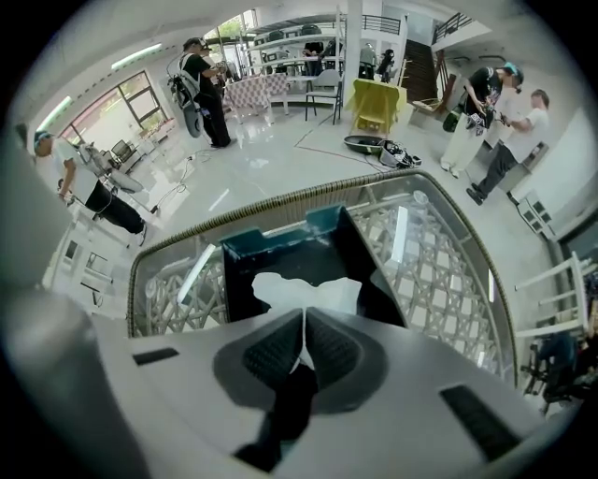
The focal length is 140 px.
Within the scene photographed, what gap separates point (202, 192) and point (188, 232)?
142.8cm

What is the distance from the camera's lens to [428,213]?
0.20 m

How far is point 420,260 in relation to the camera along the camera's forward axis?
0.547ft

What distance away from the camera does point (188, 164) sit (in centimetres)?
156.3

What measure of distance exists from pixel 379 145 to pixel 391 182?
1433mm

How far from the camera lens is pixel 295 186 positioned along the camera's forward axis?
3.770 ft

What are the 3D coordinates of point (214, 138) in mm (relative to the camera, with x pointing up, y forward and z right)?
(1382, 1525, -1227)

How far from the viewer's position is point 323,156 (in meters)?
1.34

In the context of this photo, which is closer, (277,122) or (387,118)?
(387,118)

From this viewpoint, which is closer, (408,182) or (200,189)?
(408,182)

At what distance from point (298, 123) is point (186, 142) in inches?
92.11

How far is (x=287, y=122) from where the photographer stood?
189.1 cm

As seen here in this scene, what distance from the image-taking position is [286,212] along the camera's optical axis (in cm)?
22.1

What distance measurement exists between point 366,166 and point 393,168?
0.29 m

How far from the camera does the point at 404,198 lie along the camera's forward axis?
0.22 m

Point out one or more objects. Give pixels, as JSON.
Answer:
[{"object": "box", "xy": [246, 280]}]

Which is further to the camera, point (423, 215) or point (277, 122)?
point (277, 122)

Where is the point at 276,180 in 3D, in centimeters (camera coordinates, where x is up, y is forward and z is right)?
(53.0, 120.9, -24.4)
